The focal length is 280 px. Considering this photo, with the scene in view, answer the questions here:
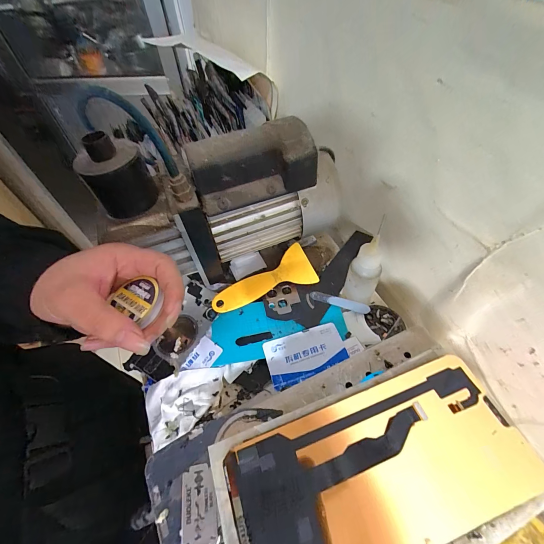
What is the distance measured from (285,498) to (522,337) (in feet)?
0.906

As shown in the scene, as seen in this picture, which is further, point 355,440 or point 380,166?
point 380,166

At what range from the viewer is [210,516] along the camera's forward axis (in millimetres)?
181

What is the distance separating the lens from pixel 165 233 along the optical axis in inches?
11.03

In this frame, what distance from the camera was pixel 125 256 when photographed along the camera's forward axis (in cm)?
22.0

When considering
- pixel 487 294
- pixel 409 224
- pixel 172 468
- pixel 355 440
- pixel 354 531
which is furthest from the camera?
pixel 409 224

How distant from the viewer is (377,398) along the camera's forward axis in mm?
168

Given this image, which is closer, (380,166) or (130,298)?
(130,298)

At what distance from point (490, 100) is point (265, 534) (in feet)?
1.138

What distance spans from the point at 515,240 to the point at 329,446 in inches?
9.64

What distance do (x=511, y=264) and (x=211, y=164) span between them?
0.980 ft

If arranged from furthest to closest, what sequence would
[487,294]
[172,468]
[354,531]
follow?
[487,294], [172,468], [354,531]

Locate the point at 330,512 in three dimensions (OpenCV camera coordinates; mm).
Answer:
(29, 121, 139)

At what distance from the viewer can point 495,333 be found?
0.297 meters

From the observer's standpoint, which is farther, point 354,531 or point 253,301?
point 253,301

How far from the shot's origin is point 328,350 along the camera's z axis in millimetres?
301

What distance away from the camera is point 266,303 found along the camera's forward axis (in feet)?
1.146

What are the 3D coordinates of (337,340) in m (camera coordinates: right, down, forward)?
(0.072, 0.075, 0.306)

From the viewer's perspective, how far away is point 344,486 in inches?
5.71

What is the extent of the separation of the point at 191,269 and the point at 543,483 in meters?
0.317

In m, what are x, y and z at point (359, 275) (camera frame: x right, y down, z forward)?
(0.099, 0.004, 0.313)

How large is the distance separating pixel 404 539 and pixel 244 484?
3.15 inches

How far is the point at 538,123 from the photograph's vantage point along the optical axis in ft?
0.683
